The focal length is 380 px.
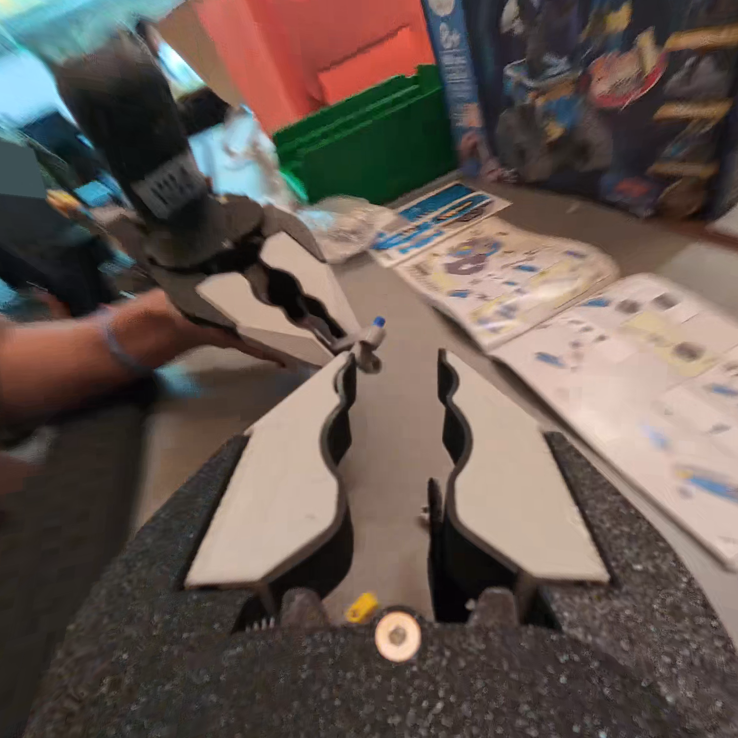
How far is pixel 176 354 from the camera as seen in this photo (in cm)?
37.0

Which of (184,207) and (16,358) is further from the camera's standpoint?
(16,358)

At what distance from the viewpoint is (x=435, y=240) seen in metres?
0.445

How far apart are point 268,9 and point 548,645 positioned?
79.9 centimetres

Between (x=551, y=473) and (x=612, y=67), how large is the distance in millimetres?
377

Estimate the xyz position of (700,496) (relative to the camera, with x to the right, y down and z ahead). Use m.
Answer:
(0.162, 0.062, 0.167)

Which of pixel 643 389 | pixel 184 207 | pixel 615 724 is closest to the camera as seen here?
pixel 615 724

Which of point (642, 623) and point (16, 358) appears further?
point (16, 358)

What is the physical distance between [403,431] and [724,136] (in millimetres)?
316

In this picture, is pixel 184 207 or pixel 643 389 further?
pixel 184 207

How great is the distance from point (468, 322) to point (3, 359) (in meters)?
0.409

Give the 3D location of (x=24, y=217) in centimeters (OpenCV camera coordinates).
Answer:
(-91.5, -39.6, 114.3)

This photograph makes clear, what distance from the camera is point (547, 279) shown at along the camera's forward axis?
0.302 meters

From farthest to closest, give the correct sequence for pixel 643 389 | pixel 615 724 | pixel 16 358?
pixel 16 358
pixel 643 389
pixel 615 724

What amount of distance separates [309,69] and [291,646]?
30.13 inches

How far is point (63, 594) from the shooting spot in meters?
0.246

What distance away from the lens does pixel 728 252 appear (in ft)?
0.905

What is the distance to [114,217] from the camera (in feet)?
1.336

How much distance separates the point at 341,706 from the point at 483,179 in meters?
0.578

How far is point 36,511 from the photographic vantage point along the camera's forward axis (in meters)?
0.313

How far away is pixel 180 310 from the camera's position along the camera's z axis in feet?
0.755

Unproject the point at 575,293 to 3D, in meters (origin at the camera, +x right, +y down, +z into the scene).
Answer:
(0.165, -0.058, 0.291)

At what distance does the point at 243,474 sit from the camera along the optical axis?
0.083 metres
